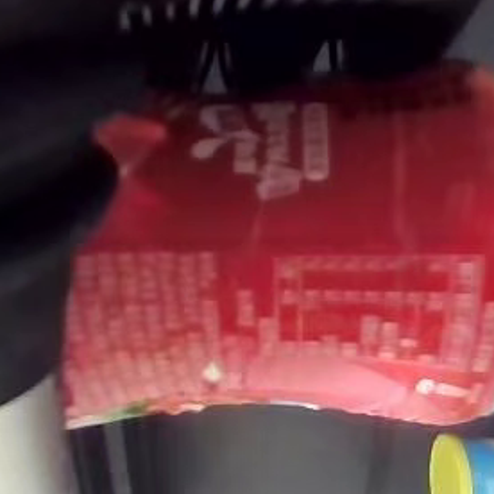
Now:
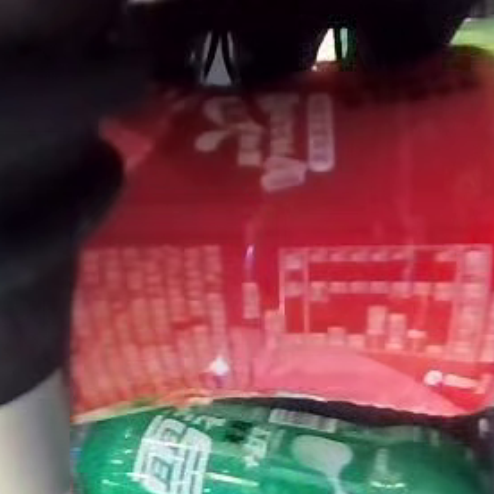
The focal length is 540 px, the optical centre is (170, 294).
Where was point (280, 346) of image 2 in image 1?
moved
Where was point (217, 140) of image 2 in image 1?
moved
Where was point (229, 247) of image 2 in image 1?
moved
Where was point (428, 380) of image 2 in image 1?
on the gripper
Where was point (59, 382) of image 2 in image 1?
on the gripper
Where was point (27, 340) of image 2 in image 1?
on the gripper
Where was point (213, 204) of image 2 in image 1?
moved
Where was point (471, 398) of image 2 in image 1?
on the gripper
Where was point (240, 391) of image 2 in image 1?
on the gripper
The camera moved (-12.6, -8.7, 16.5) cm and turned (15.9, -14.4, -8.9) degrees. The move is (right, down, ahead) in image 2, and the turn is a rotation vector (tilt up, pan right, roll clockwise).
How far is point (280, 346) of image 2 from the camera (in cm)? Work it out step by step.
Match in image 1: it moved, so can't triangulate
Estimated depth ≈ 7.8 cm
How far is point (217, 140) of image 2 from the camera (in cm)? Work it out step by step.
Match in image 1: it moved, so can't triangulate
Estimated depth ≈ 7.8 cm
